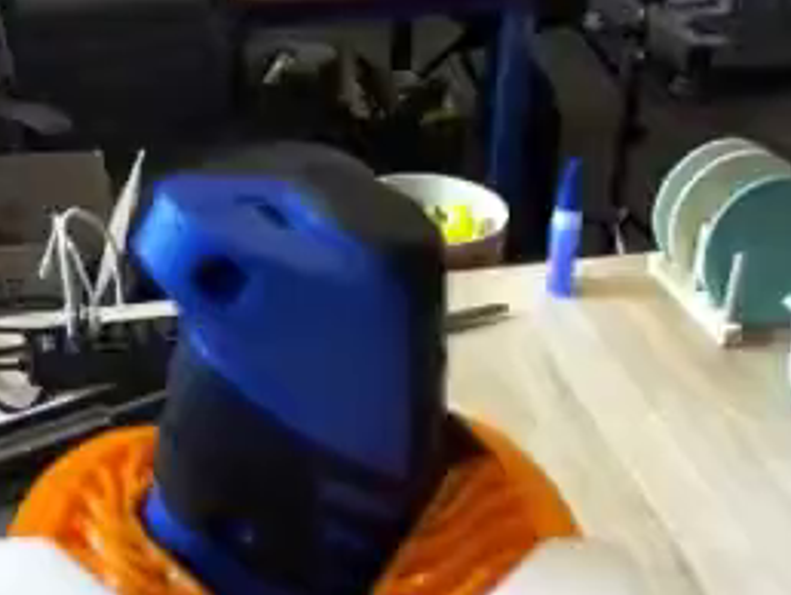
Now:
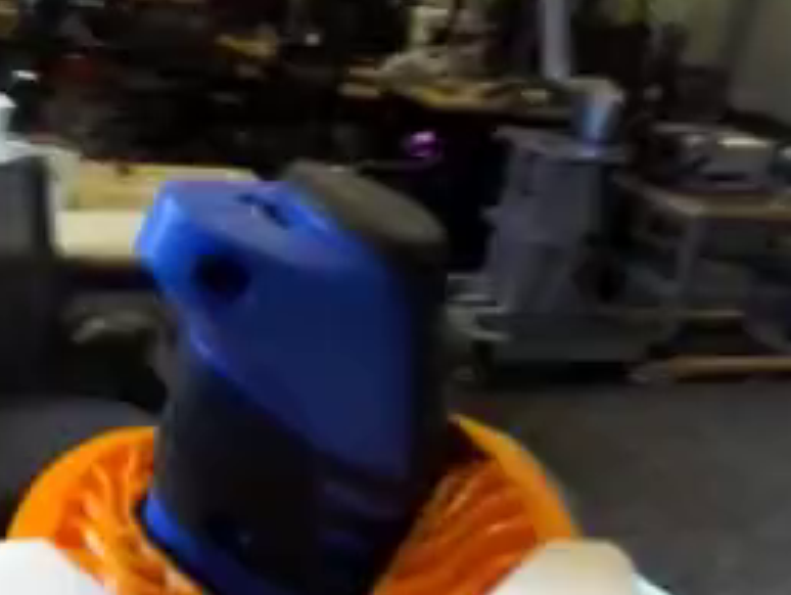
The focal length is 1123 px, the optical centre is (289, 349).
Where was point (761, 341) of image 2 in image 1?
out of view
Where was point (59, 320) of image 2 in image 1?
[241, 63]
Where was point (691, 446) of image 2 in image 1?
out of view
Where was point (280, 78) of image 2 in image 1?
out of view
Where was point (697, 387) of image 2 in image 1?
out of view
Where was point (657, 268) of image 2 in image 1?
out of view
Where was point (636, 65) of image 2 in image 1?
out of view
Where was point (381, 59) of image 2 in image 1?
out of view
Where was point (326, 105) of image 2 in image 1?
out of view
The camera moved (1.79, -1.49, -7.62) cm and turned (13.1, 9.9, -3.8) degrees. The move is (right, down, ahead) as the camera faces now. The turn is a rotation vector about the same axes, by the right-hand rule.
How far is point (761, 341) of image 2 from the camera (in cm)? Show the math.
Match in image 1: out of view, so can't triangulate
Depth by eye ~ 442.3 cm
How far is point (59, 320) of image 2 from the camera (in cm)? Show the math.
Match in image 1: (241, 63)
Lens distortion: small
Corrected for the turn = (241, 63) rotated by (-13.1, -9.9, 3.8) degrees = (58, 314)
Parallax in y = 314 - 320 = -6 px, too small to triangulate
Depth by eye ~ 197.0 cm
